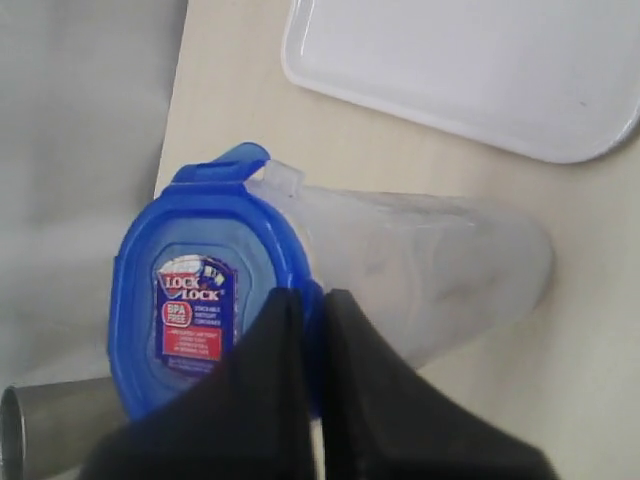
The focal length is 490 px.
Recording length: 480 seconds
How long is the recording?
480 seconds
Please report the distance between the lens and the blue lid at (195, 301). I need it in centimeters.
About 13.9 centimetres.
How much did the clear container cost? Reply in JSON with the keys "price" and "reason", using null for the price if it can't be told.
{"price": null, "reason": "The photo doesn't show what the container cost."}
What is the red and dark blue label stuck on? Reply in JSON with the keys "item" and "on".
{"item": "label", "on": "lid"}
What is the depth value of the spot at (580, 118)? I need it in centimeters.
About 22.8 centimetres.
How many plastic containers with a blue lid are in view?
Just one
